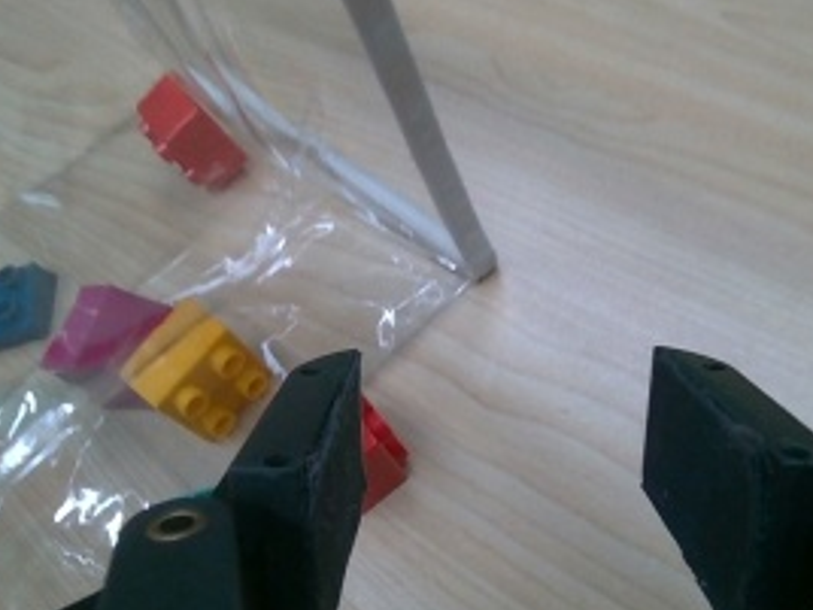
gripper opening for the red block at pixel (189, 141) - 0.9 inches
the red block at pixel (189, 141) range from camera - 9.7 inches
